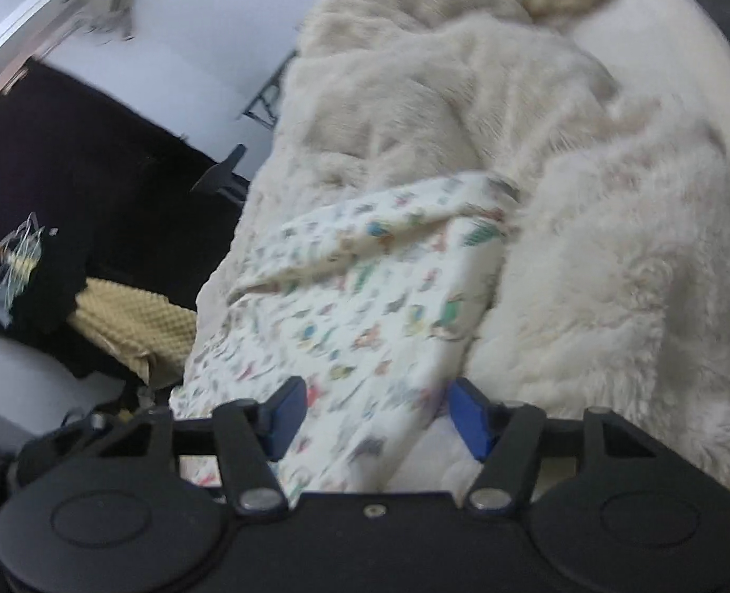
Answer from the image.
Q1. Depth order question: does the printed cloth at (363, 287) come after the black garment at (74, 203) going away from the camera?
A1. no

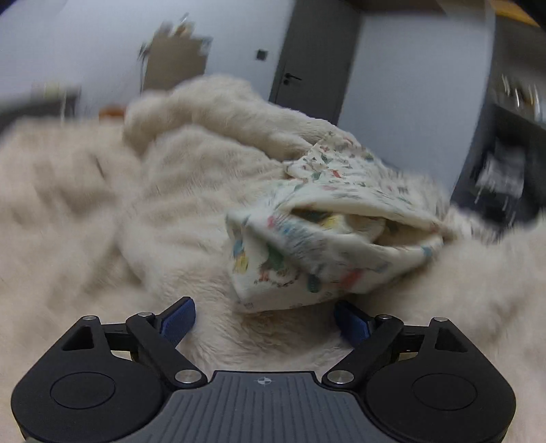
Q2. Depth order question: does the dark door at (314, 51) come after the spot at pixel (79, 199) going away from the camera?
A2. yes

